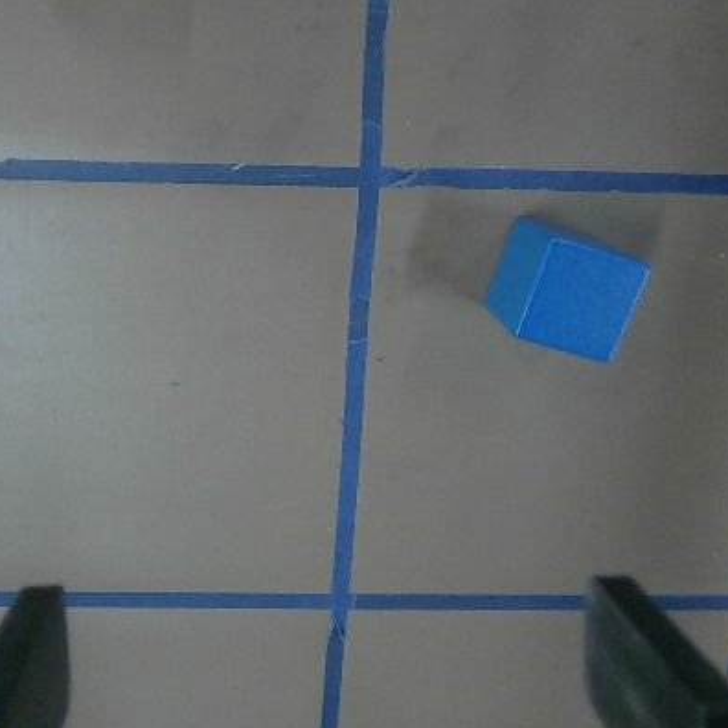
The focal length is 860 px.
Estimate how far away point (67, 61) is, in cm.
39.8
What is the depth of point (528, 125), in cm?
41.1
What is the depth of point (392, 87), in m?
0.41
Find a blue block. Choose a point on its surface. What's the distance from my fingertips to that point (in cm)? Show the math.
Where the fingertips would meet: at (320, 600), depth ~ 16.0 cm
Blue block: at (567, 293), depth ~ 38.0 cm
Ahead = object depth - fingertip depth = 38.0 - 16.0 = 22.0 cm
Right of the fingertips ~ 12.6 cm
Down from the fingertips ~ -5.7 cm
Total distance = sqrt(ahead**2 + right**2 + down**2) = sqrt(22.0**2 + 12.6**2 + (-5.7)**2) = 26.0 cm
